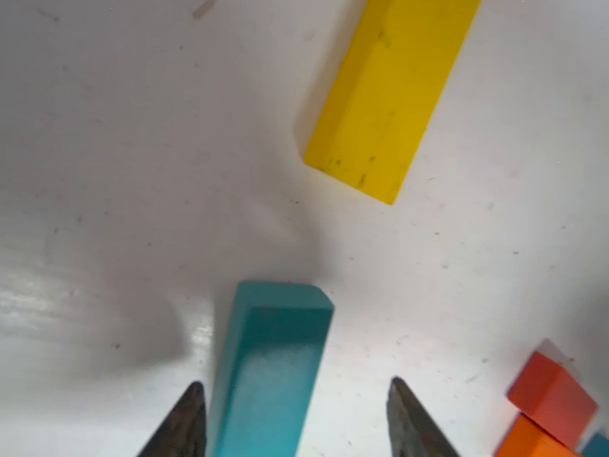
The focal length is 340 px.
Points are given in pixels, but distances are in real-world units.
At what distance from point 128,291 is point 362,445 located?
11.7cm

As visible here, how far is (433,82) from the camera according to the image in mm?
99

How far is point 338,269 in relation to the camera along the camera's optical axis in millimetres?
120

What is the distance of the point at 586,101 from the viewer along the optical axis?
14.8cm

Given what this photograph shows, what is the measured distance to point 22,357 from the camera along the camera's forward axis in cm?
8.9

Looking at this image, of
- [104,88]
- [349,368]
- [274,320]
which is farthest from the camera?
[349,368]

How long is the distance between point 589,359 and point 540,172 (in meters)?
0.14

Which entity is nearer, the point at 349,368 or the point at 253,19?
the point at 253,19

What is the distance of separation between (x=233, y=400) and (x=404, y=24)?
0.11 metres

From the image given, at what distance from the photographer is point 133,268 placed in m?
0.09

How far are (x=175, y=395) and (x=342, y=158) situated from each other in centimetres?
8.8

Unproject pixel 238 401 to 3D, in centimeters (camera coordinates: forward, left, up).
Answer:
(10.1, 1.9, -4.6)

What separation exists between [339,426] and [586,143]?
0.16 metres

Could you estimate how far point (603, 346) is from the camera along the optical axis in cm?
21.7

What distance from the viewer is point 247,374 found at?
0.10 meters

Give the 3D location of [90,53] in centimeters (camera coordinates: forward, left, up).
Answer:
(7.5, 5.0, 3.8)

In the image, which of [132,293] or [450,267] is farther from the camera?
[450,267]

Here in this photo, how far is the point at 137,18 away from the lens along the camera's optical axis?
0.251ft

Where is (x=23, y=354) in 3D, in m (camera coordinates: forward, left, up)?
(0.089, 0.075, -0.031)

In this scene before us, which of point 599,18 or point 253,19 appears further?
point 599,18

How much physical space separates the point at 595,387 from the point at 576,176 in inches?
5.94

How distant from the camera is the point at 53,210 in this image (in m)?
0.08

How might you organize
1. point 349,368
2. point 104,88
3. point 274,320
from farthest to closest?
point 349,368 → point 274,320 → point 104,88
